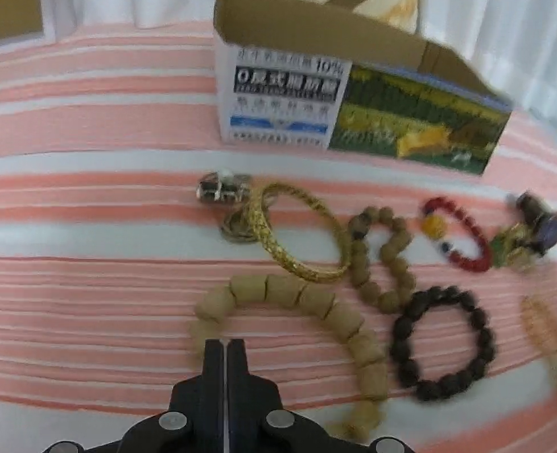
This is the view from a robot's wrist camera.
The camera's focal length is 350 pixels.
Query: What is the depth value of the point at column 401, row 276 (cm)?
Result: 18.8 cm
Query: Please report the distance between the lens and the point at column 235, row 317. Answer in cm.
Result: 15.4 cm
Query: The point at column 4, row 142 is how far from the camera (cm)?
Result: 21.9 cm
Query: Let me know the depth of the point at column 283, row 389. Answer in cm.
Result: 13.4 cm
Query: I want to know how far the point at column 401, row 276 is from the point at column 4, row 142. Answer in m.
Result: 0.313 m
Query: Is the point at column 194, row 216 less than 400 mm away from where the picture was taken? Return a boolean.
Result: true
